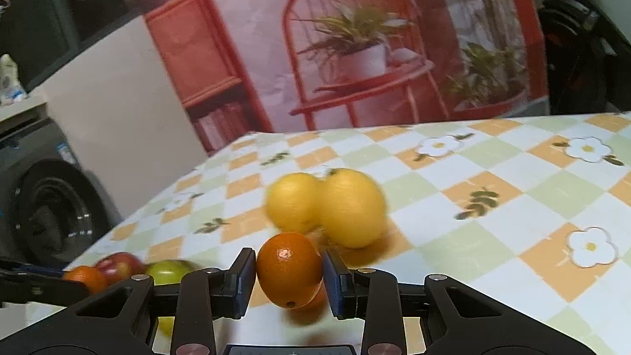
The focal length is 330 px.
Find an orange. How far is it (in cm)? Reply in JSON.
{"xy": [288, 263], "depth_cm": 13.2}
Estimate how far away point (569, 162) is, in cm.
21.8
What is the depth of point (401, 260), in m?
0.221
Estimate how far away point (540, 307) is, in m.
0.134
